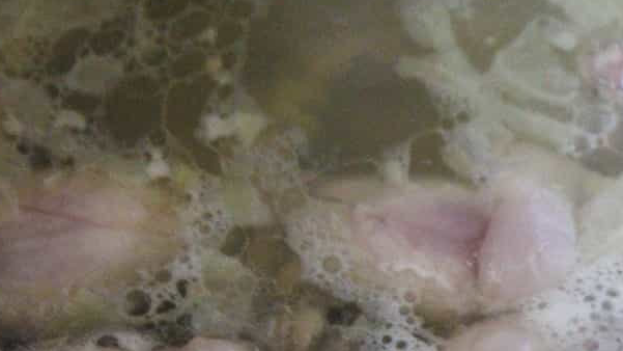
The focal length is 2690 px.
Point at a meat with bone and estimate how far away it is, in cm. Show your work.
Pixel: (444, 240)
Opposite edges: (288, 226), (573, 250)
Span in the image = √((573 − 288)² + (250 − 226)²) = 286 px
True span ≈ 5.6 cm
Distance = focal length × true span ÷ span in the image = 2690 × 5.6 ÷ 286 = 52.7 cm
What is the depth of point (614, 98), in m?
0.556
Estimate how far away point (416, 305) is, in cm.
52.3
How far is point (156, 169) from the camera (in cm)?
54.7
